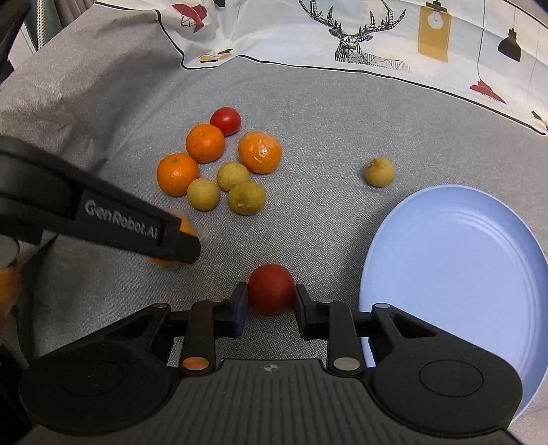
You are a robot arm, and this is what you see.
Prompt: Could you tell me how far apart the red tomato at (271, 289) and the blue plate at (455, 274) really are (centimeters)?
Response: 14.8 centimeters.

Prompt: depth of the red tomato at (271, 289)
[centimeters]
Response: 13.8 centimeters.

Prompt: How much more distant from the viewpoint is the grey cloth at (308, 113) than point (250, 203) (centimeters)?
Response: 6.8 centimeters.

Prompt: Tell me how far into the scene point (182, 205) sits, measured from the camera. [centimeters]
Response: 22.2 centimeters.

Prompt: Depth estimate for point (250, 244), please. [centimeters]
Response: 20.0 centimeters.

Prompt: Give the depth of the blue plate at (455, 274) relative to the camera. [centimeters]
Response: 16.4 centimeters.

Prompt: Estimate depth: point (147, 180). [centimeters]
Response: 24.2 centimeters.

